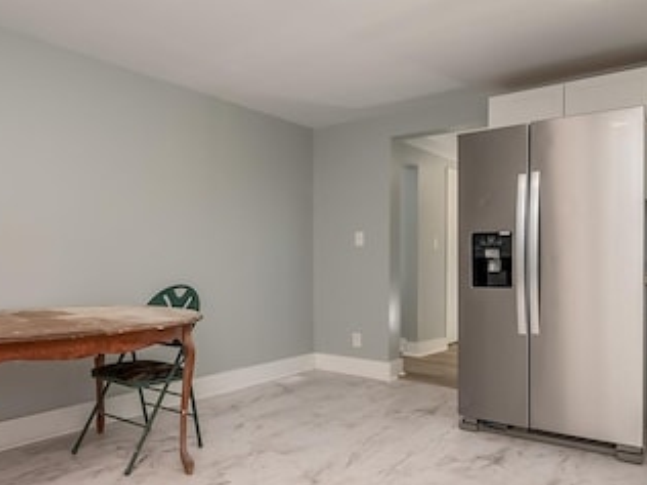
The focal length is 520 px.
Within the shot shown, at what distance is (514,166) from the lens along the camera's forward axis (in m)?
3.14

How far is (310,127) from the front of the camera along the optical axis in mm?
5029

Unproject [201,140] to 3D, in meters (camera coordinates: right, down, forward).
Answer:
(-0.94, -0.77, 3.90)

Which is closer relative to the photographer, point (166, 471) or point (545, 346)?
point (166, 471)

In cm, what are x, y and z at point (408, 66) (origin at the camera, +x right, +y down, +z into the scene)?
(52, -113, 353)

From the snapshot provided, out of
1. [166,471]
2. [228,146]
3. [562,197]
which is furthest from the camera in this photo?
[228,146]

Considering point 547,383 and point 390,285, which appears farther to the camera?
point 390,285

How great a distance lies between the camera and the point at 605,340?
9.54 ft

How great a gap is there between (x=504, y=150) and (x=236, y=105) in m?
2.11

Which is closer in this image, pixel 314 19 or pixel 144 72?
pixel 314 19

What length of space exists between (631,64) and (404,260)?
2770mm

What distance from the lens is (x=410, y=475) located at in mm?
2544

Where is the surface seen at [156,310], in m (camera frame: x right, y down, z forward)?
(-0.89, 0.36, 2.65)

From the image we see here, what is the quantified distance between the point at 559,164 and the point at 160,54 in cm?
238

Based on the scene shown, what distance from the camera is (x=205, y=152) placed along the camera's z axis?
3929 millimetres

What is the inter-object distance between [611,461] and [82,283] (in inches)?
121

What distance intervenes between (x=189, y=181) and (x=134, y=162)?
1.60 ft

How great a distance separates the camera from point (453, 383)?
4.48m

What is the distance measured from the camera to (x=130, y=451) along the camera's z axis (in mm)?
2675

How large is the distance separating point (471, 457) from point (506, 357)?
0.63 m

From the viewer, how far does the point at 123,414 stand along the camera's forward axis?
3.21m

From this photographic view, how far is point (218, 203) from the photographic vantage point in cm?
402

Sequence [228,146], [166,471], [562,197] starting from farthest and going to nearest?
[228,146]
[562,197]
[166,471]
